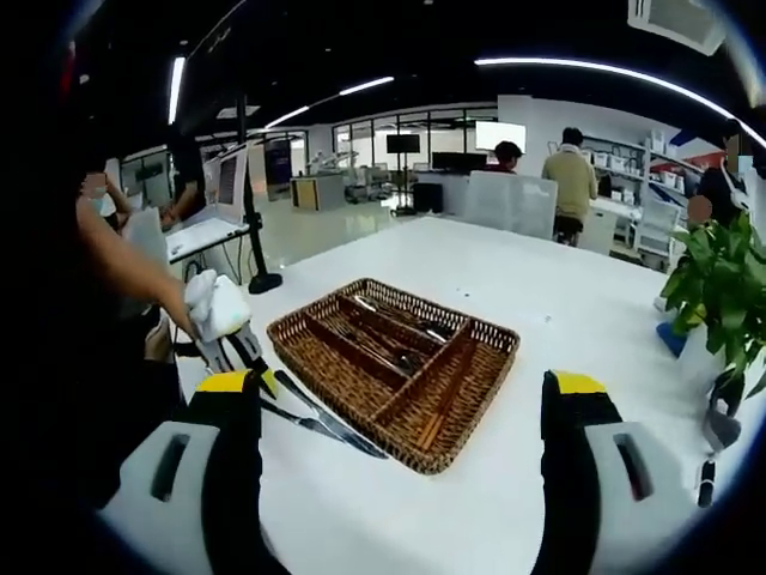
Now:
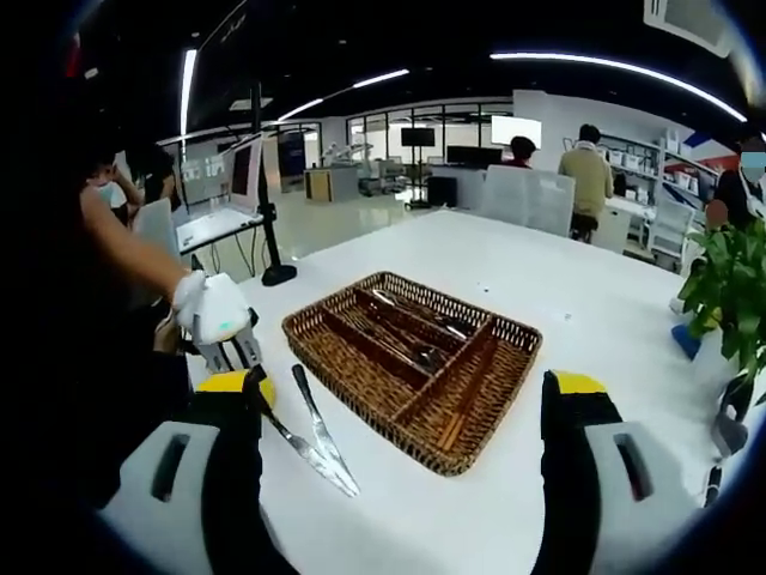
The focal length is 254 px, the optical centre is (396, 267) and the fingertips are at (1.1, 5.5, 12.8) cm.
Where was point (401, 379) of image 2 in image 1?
[382, 381]
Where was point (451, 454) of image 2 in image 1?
[430, 453]
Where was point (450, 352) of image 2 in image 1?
[429, 355]
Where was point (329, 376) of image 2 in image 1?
[312, 379]
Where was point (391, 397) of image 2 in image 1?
[373, 398]
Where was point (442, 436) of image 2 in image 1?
[421, 436]
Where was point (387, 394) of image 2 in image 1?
[368, 396]
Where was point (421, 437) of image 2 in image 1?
[400, 437]
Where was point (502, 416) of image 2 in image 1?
[479, 416]
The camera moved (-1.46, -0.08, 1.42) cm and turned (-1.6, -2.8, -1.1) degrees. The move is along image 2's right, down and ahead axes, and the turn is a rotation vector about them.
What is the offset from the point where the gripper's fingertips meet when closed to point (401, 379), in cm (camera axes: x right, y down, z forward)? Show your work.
Match in image 1: (382, 381)
Lens distortion: too large to triangulate
Depth by eye ≈ 33.5 cm
Right of the camera ≈ 0.8 cm
Down from the camera ≈ 15.8 cm
Offset = (right, down, depth) − fingertips = (0.8, 15.8, 33.5) − (1.1, 5.5, 12.8) = (-0.3, 10.3, 20.7) cm
Between the fingers? no
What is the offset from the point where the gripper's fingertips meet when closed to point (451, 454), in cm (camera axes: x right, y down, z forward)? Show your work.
Match in image 1: (430, 453)
Lens distortion: too large to triangulate
Depth by eye ≈ 22.6 cm
Right of the camera ≈ 6.3 cm
Down from the camera ≈ 21.3 cm
Offset = (right, down, depth) − fingertips = (6.3, 21.3, 22.6) − (1.1, 5.5, 12.8) = (5.2, 15.8, 9.8) cm
Between the fingers? no
